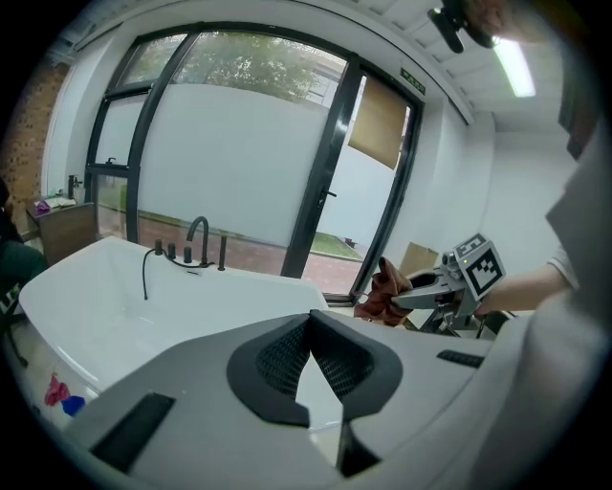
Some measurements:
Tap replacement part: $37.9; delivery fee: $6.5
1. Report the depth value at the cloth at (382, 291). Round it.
23 centimetres
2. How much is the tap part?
$37.9
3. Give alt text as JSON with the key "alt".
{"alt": "Fisheye view of a gripper beside a white bathtub, with large windows behind and a second gripper at right"}
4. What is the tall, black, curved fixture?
A faucet
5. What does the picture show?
A fisheye view over a gripper shows a white bathtub by large black-framed windows, with another gripper holding a brown item on the right.
